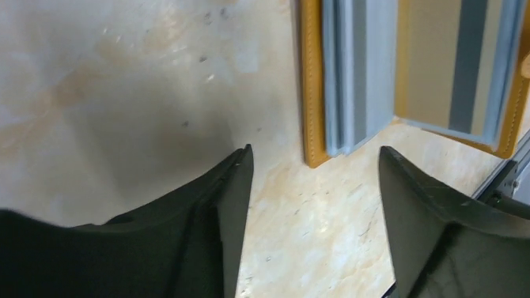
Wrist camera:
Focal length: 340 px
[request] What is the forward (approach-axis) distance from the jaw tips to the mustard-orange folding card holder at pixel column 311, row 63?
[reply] 0.041 meters
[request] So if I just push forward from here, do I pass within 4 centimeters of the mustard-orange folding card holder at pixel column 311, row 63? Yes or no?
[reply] yes
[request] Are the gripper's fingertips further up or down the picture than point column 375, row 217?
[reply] up
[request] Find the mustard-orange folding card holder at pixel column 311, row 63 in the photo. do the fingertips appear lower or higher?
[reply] lower
